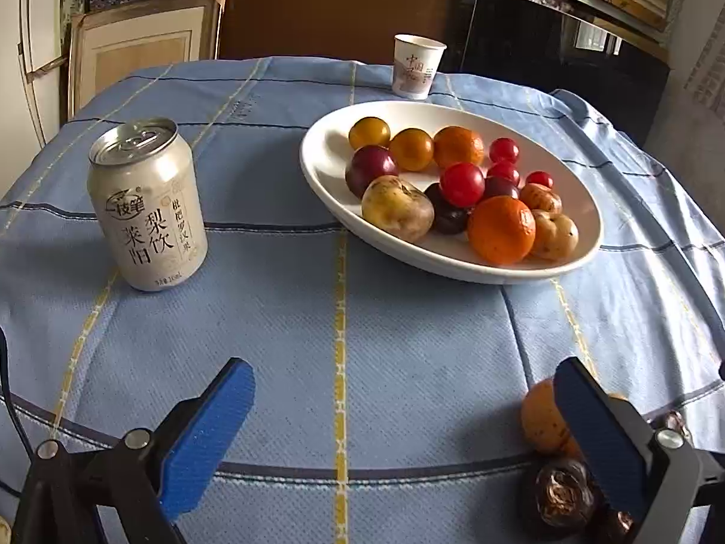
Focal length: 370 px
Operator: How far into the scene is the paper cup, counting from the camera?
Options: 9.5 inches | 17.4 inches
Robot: 17.4 inches
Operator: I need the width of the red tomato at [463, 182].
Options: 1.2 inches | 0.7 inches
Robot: 1.2 inches
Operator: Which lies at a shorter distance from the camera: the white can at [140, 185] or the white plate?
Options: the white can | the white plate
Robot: the white can
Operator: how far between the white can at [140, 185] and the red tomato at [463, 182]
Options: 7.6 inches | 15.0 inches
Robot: 7.6 inches
